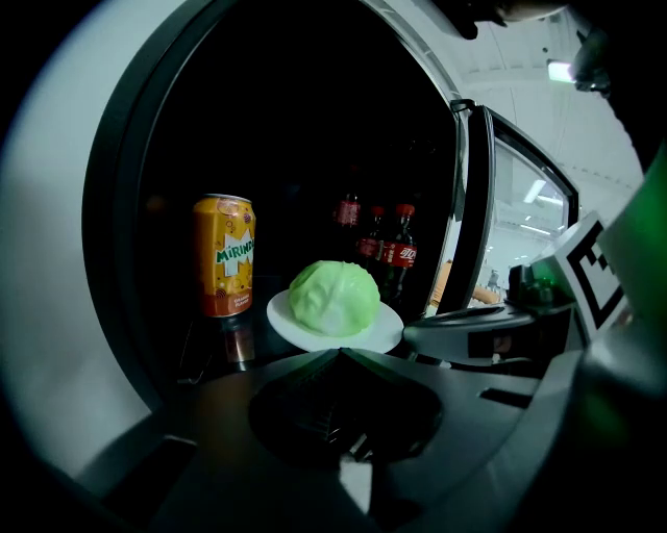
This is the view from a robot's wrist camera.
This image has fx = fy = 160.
Query: Estimate the distance from the camera to the orange can seen at (224, 255).
1: 11 cm 2: 20 cm
Result: 1
Query: Relative to the camera, is the point at (242, 320) farther off than the point at (208, 265)?
1: Yes 2: No
Result: 1
Query: Find the depth of the point at (217, 283).
1: 47 cm 2: 11 cm 3: 23 cm
Result: 2
Query: what is distance of the point at (413, 326) to the camera
1: 7 cm 2: 14 cm
Result: 2
Query: Distance of the point at (318, 282) relative to the point at (208, 265)?
1: 5 cm 2: 9 cm 3: 3 cm
Result: 2
Query: What's the z-distance of the point at (218, 262) from the camera?
1: 28 cm 2: 11 cm 3: 44 cm 4: 17 cm
Result: 2
Query: does the point at (405, 257) sit closer to the lens than the point at (318, 282) does
1: No 2: Yes
Result: 1
